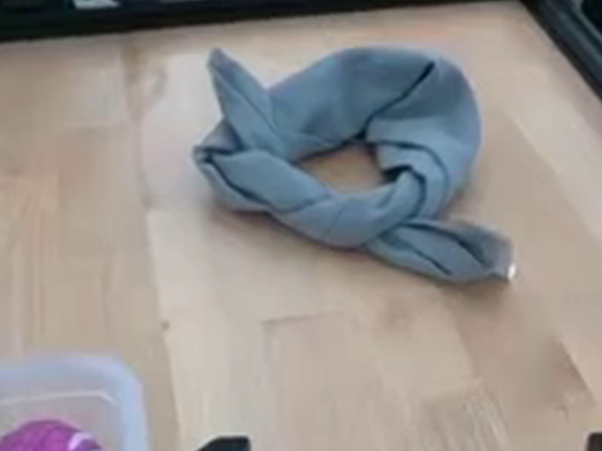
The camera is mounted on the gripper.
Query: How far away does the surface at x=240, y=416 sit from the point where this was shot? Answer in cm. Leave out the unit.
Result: 43.2
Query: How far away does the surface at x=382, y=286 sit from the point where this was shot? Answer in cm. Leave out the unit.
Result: 50.1
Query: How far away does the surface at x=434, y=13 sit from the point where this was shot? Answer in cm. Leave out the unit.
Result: 73.7
